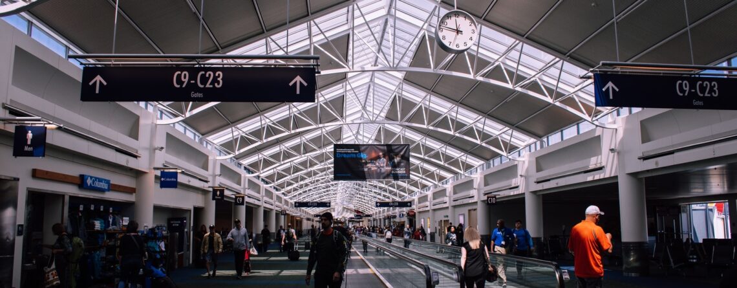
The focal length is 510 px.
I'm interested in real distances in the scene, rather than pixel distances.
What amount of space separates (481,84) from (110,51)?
14.7 meters

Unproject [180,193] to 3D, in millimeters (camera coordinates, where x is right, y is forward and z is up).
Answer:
(-7744, 21172, -2026)

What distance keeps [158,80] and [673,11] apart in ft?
40.8

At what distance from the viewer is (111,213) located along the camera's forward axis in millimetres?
14914

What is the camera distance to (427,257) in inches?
391

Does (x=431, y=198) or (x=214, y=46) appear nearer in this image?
(x=214, y=46)

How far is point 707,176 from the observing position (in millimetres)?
20109

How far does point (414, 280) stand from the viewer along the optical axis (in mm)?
9125

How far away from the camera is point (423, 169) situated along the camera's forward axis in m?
48.1

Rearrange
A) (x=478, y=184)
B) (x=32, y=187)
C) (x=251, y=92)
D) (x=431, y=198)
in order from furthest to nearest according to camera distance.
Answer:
(x=431, y=198) > (x=478, y=184) > (x=32, y=187) > (x=251, y=92)

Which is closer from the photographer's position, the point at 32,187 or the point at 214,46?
the point at 32,187

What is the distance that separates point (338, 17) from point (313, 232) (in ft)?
34.6

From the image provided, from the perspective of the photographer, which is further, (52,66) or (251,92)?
(52,66)

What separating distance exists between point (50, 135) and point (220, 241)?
20.0 feet

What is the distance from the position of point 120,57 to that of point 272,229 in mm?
42727

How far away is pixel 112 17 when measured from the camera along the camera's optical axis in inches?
485

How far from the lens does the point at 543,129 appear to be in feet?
82.8

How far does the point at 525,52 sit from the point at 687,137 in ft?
21.8

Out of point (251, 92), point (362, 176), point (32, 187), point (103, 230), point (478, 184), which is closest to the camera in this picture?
point (251, 92)

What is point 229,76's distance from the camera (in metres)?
8.41

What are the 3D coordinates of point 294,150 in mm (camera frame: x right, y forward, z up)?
(-5884, 40812, -514)

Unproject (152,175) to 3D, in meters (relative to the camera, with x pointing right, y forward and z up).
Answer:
(-7.10, 16.86, -1.02)

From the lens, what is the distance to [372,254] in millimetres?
22578
